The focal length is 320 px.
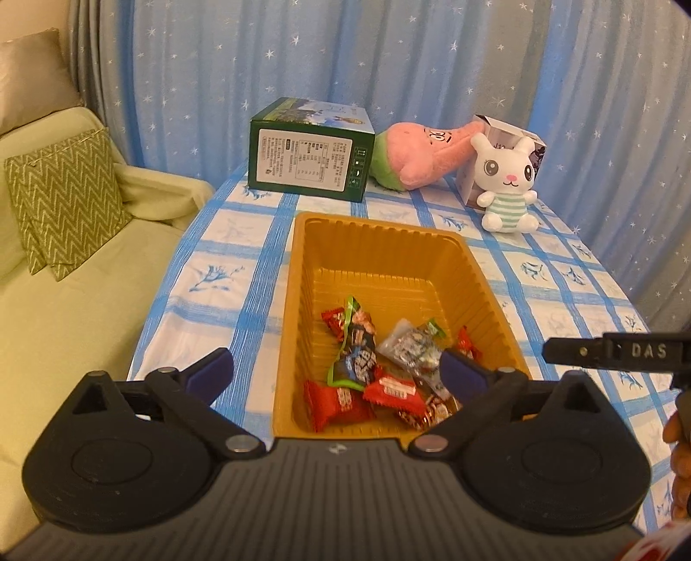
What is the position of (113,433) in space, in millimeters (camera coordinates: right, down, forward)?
(-50, 36, 53)

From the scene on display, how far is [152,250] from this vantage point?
87.7cm

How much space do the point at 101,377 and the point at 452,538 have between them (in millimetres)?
98

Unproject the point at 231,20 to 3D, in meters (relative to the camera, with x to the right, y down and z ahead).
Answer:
(-0.307, -0.736, 0.690)

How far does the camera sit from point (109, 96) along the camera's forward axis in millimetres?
860

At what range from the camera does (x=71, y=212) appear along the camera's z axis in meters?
0.713

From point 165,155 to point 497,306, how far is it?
119.1 centimetres

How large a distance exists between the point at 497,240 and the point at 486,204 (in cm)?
6.9

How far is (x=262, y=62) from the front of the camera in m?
0.747

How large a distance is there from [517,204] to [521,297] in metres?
0.193

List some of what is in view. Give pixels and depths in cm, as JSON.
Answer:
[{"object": "tray", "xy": [298, 276], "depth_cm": 29.1}]

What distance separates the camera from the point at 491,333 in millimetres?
290

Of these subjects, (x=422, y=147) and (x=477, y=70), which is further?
(x=477, y=70)

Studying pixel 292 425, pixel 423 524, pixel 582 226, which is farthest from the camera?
pixel 582 226

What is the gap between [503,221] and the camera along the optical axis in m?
0.527

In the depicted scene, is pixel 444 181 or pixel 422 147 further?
pixel 444 181

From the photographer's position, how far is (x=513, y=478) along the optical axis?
0.044 meters

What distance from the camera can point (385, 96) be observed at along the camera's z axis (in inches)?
29.46
